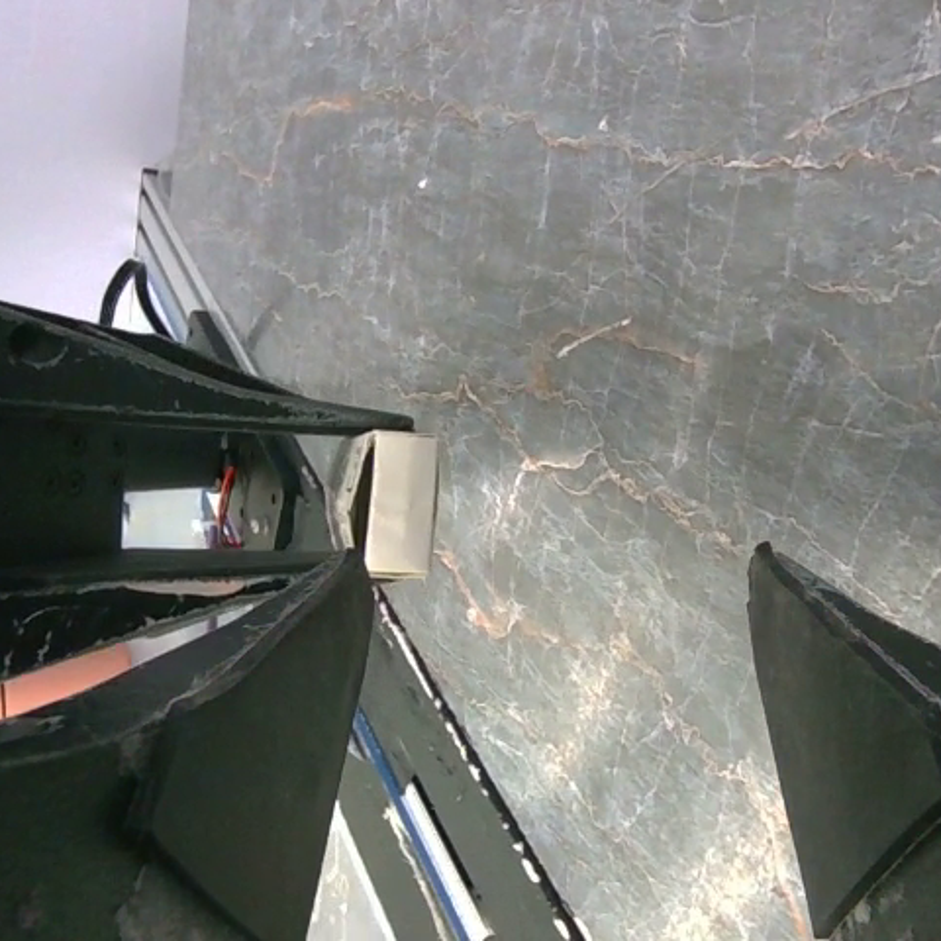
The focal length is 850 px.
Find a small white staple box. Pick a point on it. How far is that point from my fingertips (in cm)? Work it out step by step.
Where the fingertips would meet: pixel (557, 569), depth ≈ 15.0 cm
Small white staple box: pixel (383, 510), depth ≈ 17.5 cm
Ahead = object depth − fingertip depth = 17.5 − 15.0 = 2.5 cm
Right of the fingertips ≈ -3.6 cm
Down from the fingertips ≈ -0.9 cm
Straight-line distance = √(ahead² + right² + down²) = √(2.5² + (-3.6)² + (-0.9)²) = 4.5 cm
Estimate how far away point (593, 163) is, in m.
0.240
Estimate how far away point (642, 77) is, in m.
0.222
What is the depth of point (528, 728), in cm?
28.1
